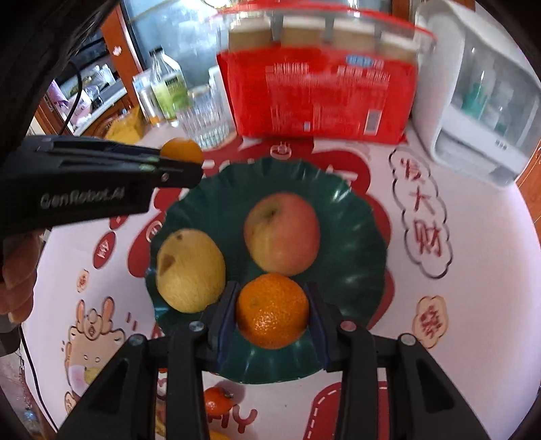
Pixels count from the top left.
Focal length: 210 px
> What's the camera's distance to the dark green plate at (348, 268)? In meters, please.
Estimated at 0.18 m.
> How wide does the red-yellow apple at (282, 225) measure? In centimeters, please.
Around 6 cm across.
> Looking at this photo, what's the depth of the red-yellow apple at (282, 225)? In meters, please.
The depth is 0.15 m.
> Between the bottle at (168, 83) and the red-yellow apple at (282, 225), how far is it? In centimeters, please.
They're about 40 cm apart.
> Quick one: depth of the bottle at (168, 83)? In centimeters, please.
Its depth is about 30 cm.
